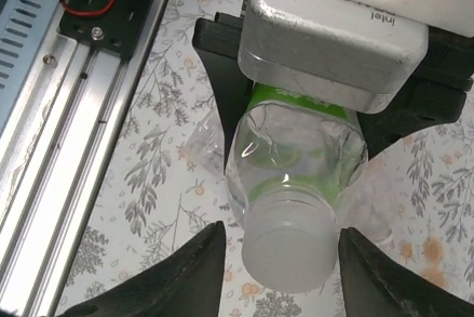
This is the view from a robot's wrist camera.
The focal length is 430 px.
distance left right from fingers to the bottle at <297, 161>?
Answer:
0.6 centimetres to the right, roughly.
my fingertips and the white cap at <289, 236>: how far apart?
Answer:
I estimate 1.6 centimetres.
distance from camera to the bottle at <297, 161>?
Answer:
The depth is 16.2 centimetres.
